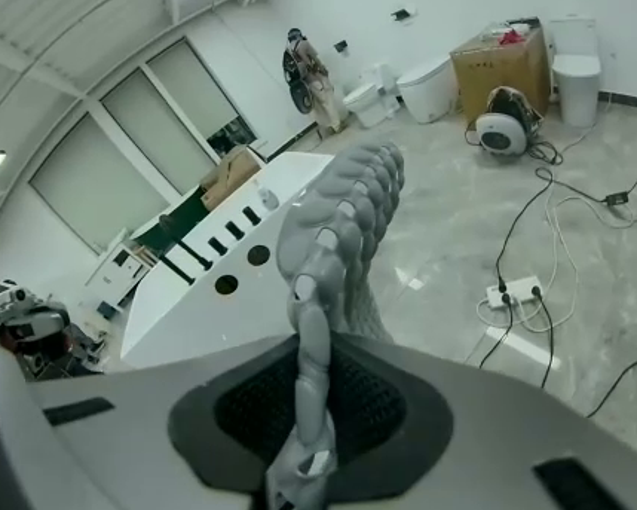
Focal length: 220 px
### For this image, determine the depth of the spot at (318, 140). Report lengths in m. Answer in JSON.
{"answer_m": 3.20}

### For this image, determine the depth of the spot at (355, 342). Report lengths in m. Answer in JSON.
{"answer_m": 0.10}

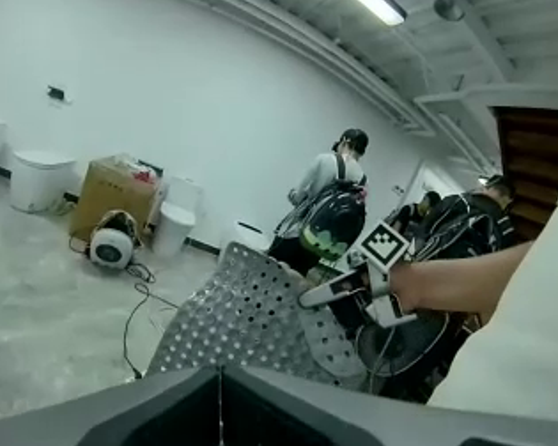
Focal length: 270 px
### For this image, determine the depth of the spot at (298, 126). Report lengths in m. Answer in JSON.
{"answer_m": 3.02}

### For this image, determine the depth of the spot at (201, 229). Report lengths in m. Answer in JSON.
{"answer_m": 2.94}

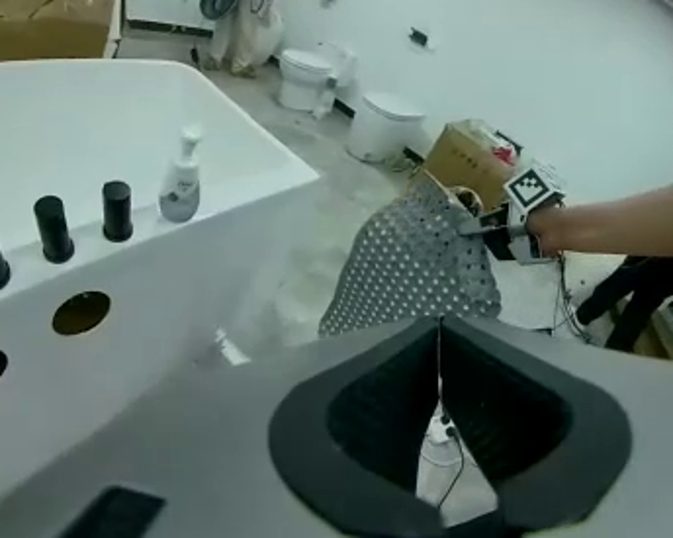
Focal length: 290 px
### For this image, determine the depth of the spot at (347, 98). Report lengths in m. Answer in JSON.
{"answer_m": 2.67}

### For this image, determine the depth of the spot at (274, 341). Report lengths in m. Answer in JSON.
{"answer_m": 1.08}

